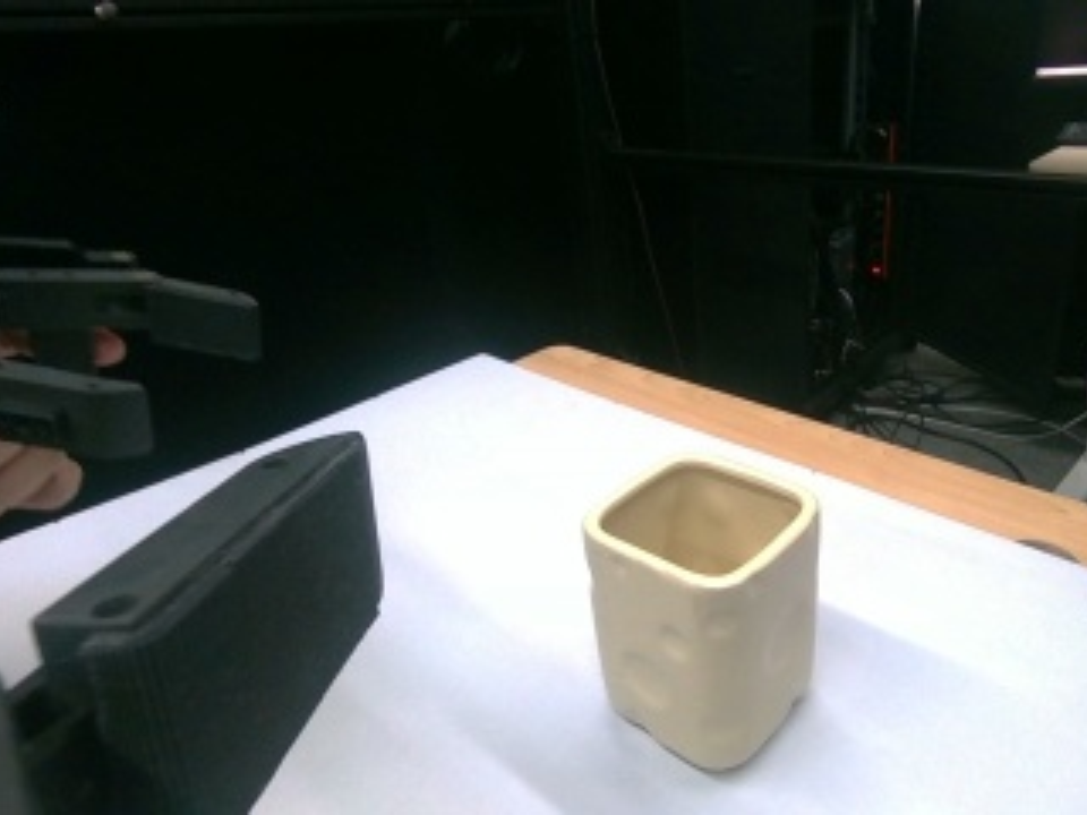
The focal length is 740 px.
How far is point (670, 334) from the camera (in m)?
1.83
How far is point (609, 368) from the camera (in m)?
0.77
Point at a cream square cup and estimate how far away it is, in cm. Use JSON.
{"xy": [698, 541], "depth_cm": 36.7}
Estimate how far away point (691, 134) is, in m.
1.58
